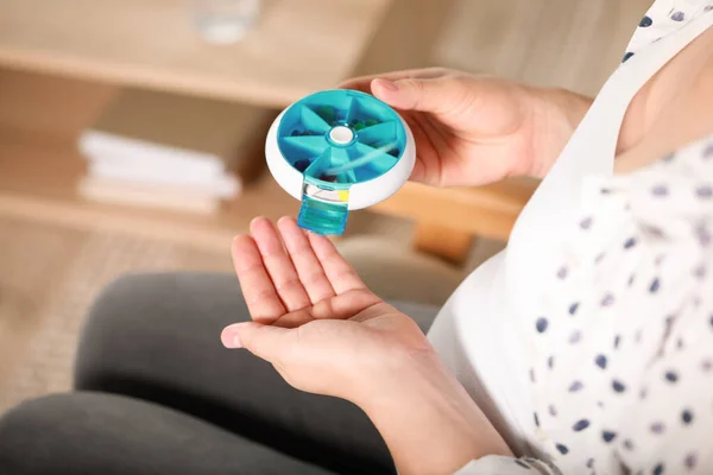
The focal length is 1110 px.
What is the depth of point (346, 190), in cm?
67.0
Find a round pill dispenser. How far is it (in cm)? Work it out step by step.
Location: (339, 156)
Opposite edges: (276, 179), (408, 128)
Apparent size = √((408 - 276)² + (179 - 128)²) = 142 px
True size ≈ 8.7 cm
Distance from the camera = focal length × true size / apparent size = 1110 × 8.7 / 142 = 68.0 cm
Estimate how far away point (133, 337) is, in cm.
80.3
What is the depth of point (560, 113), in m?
0.740
